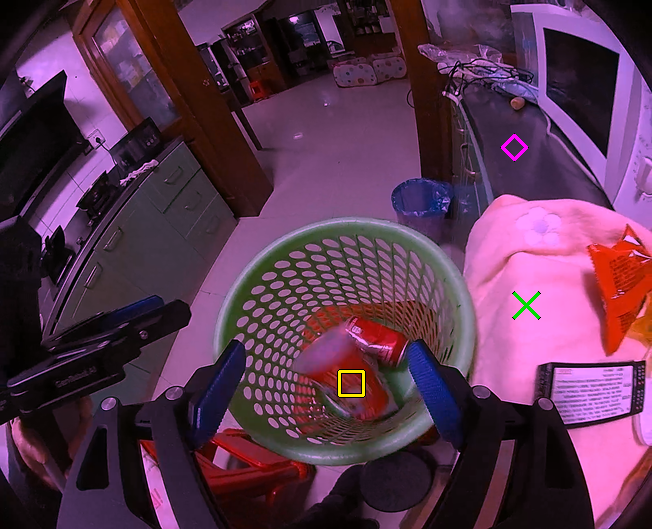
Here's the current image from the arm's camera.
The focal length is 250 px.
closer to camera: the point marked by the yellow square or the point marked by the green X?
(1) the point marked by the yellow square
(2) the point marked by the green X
(2)
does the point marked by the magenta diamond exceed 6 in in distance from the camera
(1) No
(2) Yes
(2)
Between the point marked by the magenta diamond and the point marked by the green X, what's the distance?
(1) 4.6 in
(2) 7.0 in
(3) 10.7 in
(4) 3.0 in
(3)
